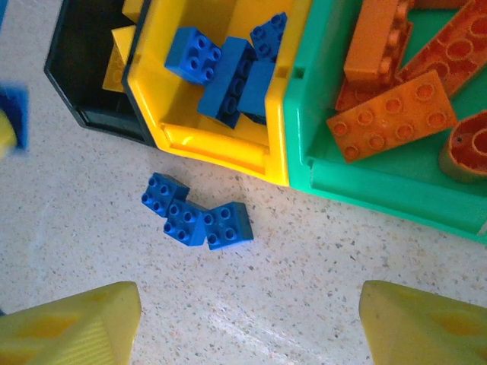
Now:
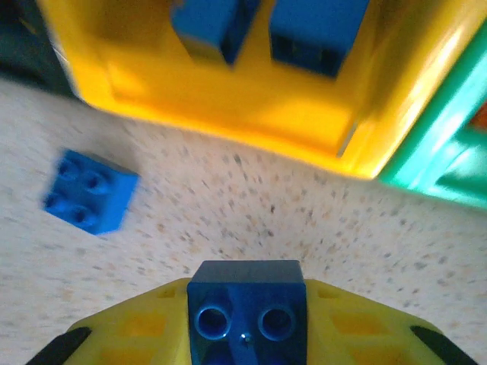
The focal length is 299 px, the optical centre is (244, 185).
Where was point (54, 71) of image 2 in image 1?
[147, 136]
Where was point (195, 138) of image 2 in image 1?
[216, 166]
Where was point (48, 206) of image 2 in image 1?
[143, 200]
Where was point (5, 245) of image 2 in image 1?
[125, 223]
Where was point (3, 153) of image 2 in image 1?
[128, 175]
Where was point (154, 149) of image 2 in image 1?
[196, 172]
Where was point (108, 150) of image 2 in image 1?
[174, 173]
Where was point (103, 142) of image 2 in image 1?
[173, 169]
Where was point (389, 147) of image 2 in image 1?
[280, 168]
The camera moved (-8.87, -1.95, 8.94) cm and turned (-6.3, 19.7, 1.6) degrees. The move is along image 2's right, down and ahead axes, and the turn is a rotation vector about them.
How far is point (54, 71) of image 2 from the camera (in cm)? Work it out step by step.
Same point in image 1: (147, 136)
Lens distortion: small
With the camera's turn undone = (147, 136) rotated by (6.3, -19.7, -1.6) degrees = (6, 92)
Shift in x = 6 - 54 = -48 px
Pixels from centre = 6 - 244 = -238 px
Depth = (focal length * move right - pixels from centre * move ahead) / shift = (299 * (-8.87) - (-238) * 8.94) / (-48) = (-2652.13 - (-2127.72)) / (-48) = -524.41 / (-48) = 10.9 cm
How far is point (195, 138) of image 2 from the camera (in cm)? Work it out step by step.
Same point in image 1: (216, 166)
Lens distortion: small
With the camera's turn undone = (216, 166) rotated by (6.3, -19.7, -1.6) degrees = (102, 131)
Shift in x = 102 - 195 = -93 px
Pixels from centre = 102 - 244 = -142 px
Depth = (focal length * move right - pixels from centre * move ahead) / shift = (299 * (-8.87) - (-142) * 8.94) / (-93) = (-2652.13 - (-1269.48)) / (-93) = -1382.65 / (-93) = 14.9 cm
